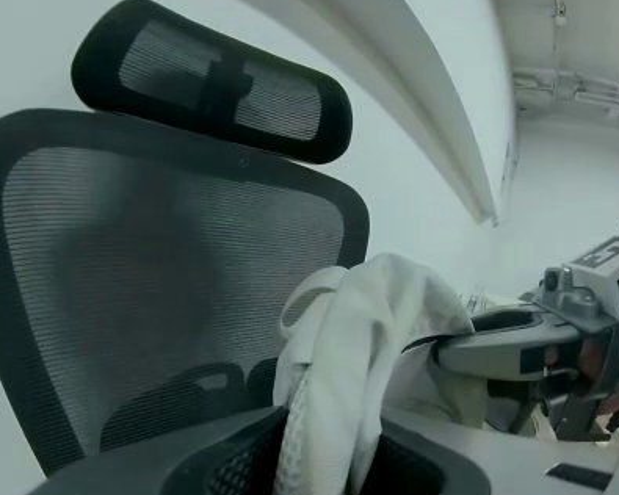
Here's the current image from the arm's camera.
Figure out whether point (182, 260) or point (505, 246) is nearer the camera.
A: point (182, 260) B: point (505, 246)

A

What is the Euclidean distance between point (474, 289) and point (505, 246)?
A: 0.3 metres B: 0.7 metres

B

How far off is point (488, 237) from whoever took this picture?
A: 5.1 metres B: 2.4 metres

B

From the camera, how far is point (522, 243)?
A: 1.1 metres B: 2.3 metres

B

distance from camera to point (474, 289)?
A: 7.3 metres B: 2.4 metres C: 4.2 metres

B

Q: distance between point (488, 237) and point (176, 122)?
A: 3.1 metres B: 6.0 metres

A

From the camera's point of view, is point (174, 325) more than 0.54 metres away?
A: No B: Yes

A

